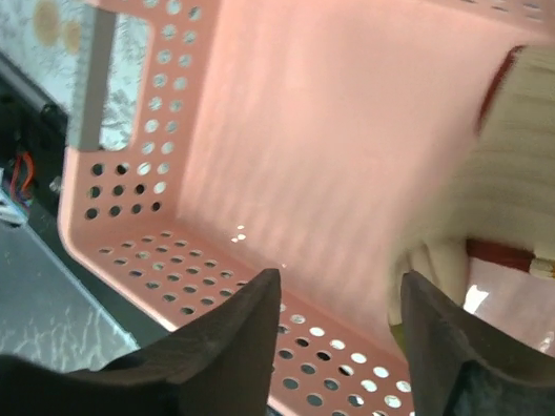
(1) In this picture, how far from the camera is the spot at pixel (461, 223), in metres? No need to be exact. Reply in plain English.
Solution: The spot at pixel (461, 223) appears at a camera distance of 0.16 meters.
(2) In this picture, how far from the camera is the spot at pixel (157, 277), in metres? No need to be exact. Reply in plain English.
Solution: The spot at pixel (157, 277) appears at a camera distance of 0.29 meters.
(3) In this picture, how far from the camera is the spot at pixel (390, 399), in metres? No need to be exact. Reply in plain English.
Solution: The spot at pixel (390, 399) appears at a camera distance of 0.23 meters.
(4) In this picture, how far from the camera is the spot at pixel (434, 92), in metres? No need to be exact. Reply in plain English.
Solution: The spot at pixel (434, 92) appears at a camera distance of 0.23 meters.
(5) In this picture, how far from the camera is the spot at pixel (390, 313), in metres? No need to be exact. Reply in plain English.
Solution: The spot at pixel (390, 313) appears at a camera distance of 0.25 meters.
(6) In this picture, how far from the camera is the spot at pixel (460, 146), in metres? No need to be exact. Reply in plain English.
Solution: The spot at pixel (460, 146) appears at a camera distance of 0.23 meters.
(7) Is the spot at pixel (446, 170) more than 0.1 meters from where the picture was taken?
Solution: yes
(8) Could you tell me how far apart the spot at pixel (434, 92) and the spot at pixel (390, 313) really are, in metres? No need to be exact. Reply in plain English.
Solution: The straight-line distance between the spot at pixel (434, 92) and the spot at pixel (390, 313) is 0.12 meters.
